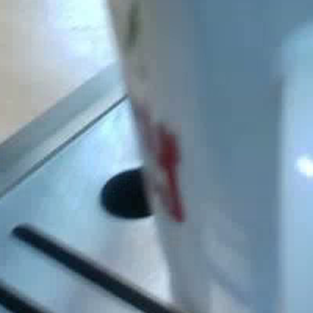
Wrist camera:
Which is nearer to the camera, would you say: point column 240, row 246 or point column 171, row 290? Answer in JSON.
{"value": "point column 240, row 246"}
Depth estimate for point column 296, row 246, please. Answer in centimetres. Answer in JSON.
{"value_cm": 11.5}
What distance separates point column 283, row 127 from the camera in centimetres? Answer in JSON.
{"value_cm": 12.2}
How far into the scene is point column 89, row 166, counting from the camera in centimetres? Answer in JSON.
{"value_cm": 24.8}
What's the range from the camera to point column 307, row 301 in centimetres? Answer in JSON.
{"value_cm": 11.6}
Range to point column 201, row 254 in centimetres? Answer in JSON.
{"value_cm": 18.6}
